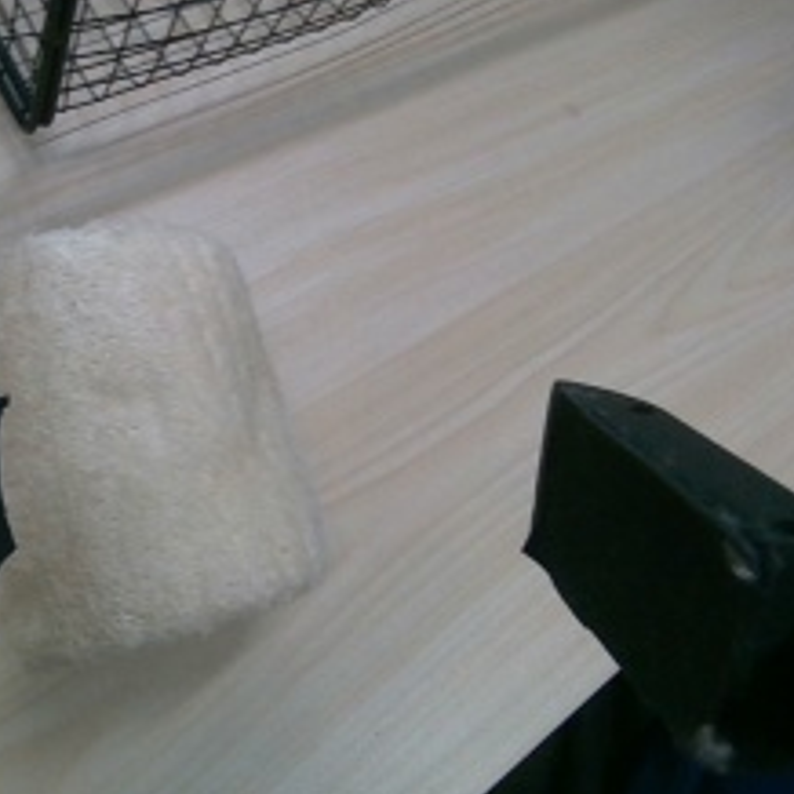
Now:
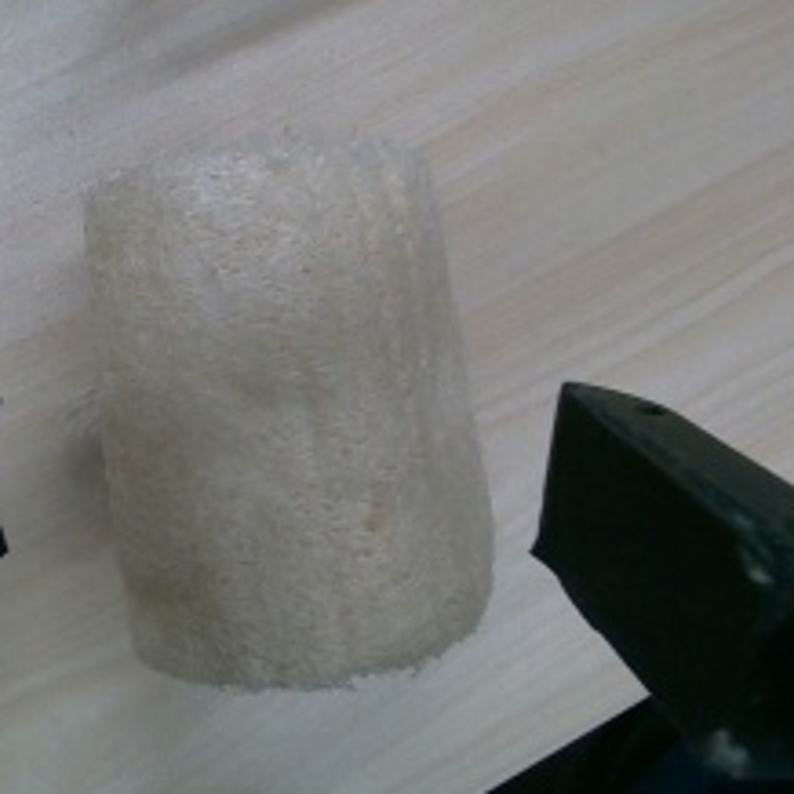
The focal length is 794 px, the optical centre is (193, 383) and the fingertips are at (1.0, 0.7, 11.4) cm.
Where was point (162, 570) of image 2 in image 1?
[40, 557]
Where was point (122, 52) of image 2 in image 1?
[5, 220]
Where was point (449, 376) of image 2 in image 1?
[267, 390]
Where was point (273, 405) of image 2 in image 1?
[126, 401]
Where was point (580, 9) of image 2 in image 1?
[348, 194]
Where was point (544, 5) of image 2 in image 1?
[321, 192]
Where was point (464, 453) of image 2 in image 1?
[287, 453]
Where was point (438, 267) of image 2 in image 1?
[247, 313]
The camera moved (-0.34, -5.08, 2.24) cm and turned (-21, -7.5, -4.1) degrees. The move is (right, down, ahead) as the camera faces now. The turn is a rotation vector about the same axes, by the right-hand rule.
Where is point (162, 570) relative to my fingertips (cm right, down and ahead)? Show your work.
Same point in image 1: (40, 557)
Lens distortion: small
With the camera's turn undone = (40, 557) rotated by (21, 7.5, 4.1) degrees = (146, 254)
Parallax in y = 254 - 570 = -316 px
Pixels from centre = 254 - 383 = -129 px
Depth = (focal length * move down - pixels from centre * move ahead) / parallax = (794 * (-5.08) - (-129) * 2.24) / (-316) = (-4033.52 - (-288.96)) / (-316) = -3744.56 / (-316) = 11.8 cm
Right of the camera = (x - centre x) * depth / focal length = (162 - 193) * 11.8 / 794 = -0.5 cm
Down from the camera = (y - centre y) * depth / focal length = (570 - 383) * 11.8 / 794 = 2.8 cm
From the fingertips = (right, down, depth) - fingertips = (-0.5, 2.8, 11.8) - (1.0, 0.7, 11.4) = (-1.5, 2.1, 0.4) cm
Between the fingers? no
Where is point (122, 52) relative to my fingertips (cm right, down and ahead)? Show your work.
Same point in image 1: (5, 220)
Lens distortion: small
With the camera's turn undone = (5, 220) rotated by (21, 7.5, 4.1) degrees = (117, -128)
Parallax in y = -128 - 52 = -180 px
Pixels from centre = -128 - 383 = -511 px
Depth = (focal length * move down - pixels from centre * move ahead) / parallax = (794 * (-5.08) - (-511) * 2.24) / (-180) = (-4033.52 - (-1144.64)) / (-180) = -2888.88 / (-180) = 16.0 cm
Right of the camera = (x - centre x) * depth / focal length = (122 - 193) * 16.0 / 794 = -1.4 cm
Down from the camera = (y - centre y) * depth / focal length = (52 - 383) * 16.0 / 794 = -6.7 cm
From the fingertips = (right, down, depth) - fingertips = (-1.4, -6.7, 16.0) - (1.0, 0.7, 11.4) = (-2.4, -7.4, 4.6) cm
Between the fingers? no
